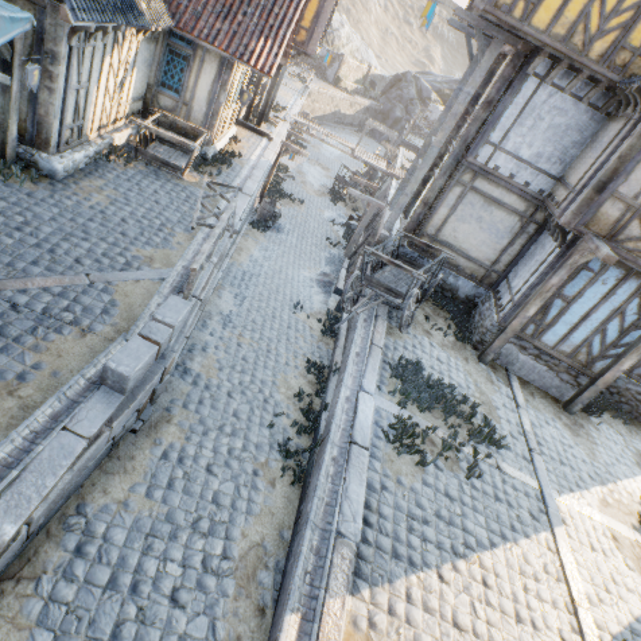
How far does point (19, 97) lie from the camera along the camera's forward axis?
8.48 metres

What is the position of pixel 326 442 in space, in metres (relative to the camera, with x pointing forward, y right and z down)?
(7.30, 0.09, 2.01)

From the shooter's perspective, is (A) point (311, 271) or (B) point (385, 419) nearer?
(B) point (385, 419)

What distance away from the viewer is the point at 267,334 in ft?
38.2

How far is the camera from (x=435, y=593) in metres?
6.16

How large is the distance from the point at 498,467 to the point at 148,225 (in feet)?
30.1

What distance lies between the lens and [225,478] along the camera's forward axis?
6.99m

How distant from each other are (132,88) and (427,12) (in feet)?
27.6

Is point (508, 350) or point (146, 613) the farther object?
point (508, 350)

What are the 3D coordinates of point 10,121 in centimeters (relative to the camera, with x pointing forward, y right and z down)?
(852, -642, -412)

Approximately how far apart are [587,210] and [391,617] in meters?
9.03

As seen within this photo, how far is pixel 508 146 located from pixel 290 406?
8903mm

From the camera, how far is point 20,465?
489cm

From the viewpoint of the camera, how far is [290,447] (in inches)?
326

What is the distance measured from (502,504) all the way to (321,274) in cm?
1196

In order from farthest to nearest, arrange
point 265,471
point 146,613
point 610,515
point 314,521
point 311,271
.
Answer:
point 311,271
point 610,515
point 265,471
point 314,521
point 146,613

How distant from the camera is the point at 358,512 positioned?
642 centimetres

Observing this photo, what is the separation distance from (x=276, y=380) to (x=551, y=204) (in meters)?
8.22

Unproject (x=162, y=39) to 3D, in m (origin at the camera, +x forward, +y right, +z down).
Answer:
(12.35, -4.75, -8.43)

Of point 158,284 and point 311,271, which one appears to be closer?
point 158,284

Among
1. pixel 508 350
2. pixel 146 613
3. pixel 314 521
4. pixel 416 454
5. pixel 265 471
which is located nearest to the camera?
pixel 146 613

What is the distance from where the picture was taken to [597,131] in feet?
35.8

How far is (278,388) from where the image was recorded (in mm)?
9748
